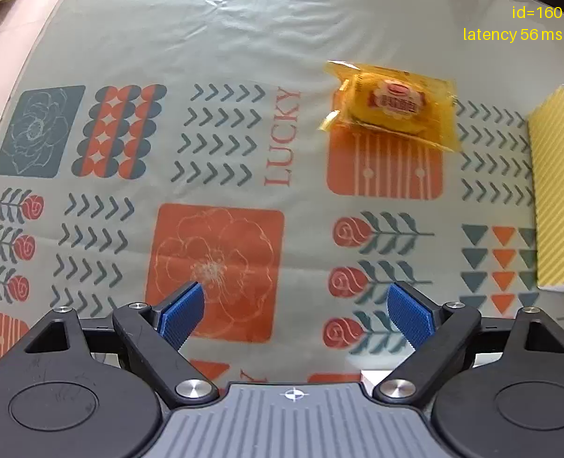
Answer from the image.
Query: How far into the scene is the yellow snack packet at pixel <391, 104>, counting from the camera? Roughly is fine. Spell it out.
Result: two hundred forty-four millimetres
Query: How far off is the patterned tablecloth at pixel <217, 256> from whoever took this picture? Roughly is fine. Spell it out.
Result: two hundred fifty-eight millimetres
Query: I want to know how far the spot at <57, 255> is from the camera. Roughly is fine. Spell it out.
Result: two hundred fifty-seven millimetres
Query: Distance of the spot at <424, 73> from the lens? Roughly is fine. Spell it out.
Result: two hundred ninety millimetres
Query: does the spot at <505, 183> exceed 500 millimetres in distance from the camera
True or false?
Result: false
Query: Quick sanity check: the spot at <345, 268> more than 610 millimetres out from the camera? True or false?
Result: false
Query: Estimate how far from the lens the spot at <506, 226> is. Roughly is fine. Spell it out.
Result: two hundred sixty-one millimetres
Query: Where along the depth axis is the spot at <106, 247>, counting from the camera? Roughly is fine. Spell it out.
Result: two hundred fifty-nine millimetres
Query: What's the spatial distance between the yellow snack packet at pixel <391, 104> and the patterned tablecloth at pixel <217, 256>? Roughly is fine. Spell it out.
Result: one hundred seventy-four millimetres
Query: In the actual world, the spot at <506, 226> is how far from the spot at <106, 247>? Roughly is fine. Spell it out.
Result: three hundred thirty-eight millimetres
